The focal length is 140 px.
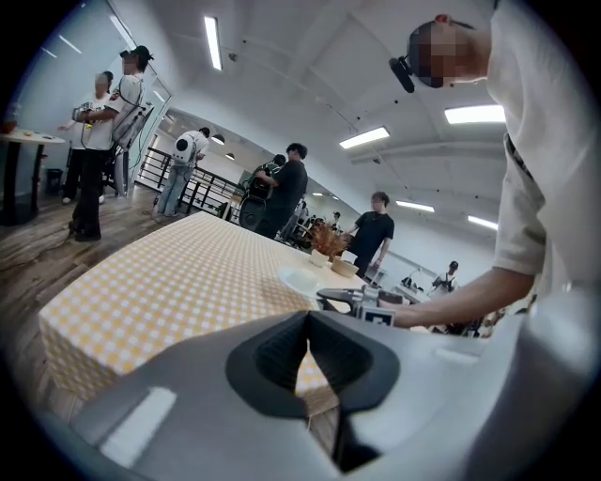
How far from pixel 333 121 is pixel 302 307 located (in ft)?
13.475

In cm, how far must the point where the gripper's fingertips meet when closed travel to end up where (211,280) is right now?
25.8

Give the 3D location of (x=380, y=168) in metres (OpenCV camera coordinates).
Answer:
(2.267, -2.113, 3.589)

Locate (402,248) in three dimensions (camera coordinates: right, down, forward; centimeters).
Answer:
(359.6, 28.7, 453.4)

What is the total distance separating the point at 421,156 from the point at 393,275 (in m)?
3.985

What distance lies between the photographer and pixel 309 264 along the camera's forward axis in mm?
775

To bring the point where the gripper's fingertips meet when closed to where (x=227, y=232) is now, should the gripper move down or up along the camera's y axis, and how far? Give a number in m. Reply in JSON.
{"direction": "up", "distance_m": 0.090}

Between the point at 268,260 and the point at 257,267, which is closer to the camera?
the point at 257,267

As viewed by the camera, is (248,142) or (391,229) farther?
(248,142)

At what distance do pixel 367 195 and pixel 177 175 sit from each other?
533.0cm

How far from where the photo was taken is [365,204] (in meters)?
4.884

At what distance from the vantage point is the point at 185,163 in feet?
5.107

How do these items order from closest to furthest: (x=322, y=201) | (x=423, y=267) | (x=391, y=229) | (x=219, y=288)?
(x=219, y=288) → (x=391, y=229) → (x=423, y=267) → (x=322, y=201)

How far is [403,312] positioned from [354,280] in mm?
755

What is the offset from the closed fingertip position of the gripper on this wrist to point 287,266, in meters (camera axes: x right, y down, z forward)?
(-0.073, 0.056, 0.479)

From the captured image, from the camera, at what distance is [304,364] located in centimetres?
18.2

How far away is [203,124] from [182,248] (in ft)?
14.173

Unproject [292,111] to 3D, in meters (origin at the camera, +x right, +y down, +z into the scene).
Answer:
(-0.277, -3.323, 2.881)

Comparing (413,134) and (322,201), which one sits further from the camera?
(322,201)

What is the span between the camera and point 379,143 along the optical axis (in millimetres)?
2792

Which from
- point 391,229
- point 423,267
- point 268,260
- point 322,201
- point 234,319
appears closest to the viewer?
point 234,319

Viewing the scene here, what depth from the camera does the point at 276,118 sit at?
287.2 cm

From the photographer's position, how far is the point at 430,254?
373.2 centimetres

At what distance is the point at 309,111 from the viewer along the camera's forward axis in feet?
9.389

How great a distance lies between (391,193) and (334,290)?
539.0 cm

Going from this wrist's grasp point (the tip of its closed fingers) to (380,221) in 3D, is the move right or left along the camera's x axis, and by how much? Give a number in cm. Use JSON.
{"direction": "right", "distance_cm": 108.9}

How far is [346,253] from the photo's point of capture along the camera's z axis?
93.7 centimetres
